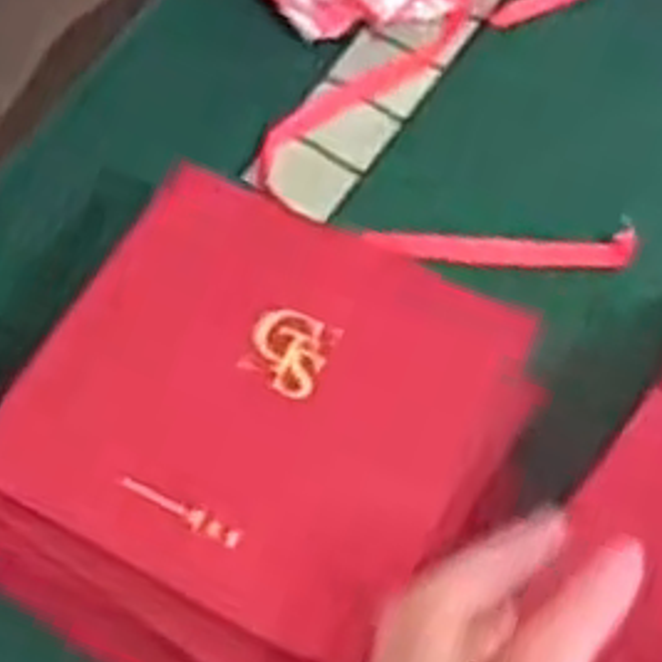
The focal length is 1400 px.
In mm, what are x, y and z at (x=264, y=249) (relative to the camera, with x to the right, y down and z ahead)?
(-23, -29, 485)

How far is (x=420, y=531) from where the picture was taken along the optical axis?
437 millimetres

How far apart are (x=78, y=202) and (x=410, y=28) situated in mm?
157

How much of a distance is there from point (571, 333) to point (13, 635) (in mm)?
234

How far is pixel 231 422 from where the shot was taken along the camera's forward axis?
447 millimetres

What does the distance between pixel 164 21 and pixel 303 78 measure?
64mm

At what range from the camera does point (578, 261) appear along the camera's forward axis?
1.773ft

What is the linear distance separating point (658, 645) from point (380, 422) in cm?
10.7

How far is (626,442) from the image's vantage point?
422 millimetres

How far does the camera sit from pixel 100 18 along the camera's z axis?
581 millimetres

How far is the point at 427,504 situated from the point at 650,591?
0.07 meters

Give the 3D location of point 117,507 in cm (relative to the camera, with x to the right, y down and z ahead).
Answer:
(-6.5, 5.4, 42.8)

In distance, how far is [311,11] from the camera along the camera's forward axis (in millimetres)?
577

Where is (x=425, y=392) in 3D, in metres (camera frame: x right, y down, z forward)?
(0.030, 0.020, 0.460)

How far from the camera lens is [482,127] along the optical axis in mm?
607

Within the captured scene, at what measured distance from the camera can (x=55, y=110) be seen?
0.56 metres

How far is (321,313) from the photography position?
473 millimetres
